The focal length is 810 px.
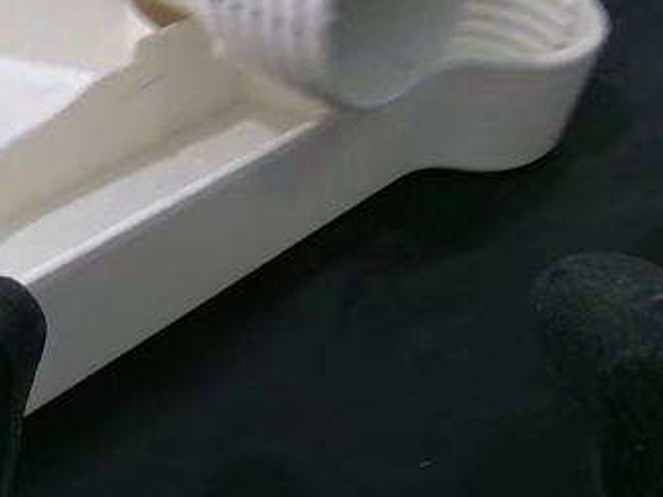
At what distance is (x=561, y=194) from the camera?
0.245m

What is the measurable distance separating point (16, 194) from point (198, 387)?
63 mm

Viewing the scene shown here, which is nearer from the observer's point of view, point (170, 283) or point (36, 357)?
point (36, 357)

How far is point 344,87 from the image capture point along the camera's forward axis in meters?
0.169

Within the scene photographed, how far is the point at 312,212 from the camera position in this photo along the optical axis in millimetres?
203

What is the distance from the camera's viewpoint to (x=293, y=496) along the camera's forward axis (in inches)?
6.66

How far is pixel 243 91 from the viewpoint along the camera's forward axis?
227mm

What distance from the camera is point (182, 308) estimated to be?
0.594 feet

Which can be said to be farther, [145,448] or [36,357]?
[145,448]

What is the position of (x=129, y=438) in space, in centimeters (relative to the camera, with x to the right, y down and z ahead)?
(-4.4, 4.1, 17.1)

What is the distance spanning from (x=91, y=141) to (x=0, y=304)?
11.2 centimetres

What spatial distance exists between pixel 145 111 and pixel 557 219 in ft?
0.391

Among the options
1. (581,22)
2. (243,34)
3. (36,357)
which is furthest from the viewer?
(581,22)

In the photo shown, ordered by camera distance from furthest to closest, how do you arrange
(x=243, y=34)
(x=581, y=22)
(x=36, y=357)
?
(x=581, y=22), (x=243, y=34), (x=36, y=357)

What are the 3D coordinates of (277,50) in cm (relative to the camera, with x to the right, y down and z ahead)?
(-1.1, -4.1, 16.5)

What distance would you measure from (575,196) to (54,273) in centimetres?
16.0

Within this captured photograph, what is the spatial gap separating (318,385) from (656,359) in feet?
0.373

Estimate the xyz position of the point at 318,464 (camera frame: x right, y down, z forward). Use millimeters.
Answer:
(-3, 46, 174)

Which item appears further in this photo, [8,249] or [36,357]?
[8,249]

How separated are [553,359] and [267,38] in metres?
0.094

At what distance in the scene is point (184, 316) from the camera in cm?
19.5

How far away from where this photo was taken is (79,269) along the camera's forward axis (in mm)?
147

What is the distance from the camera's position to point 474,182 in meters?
0.244
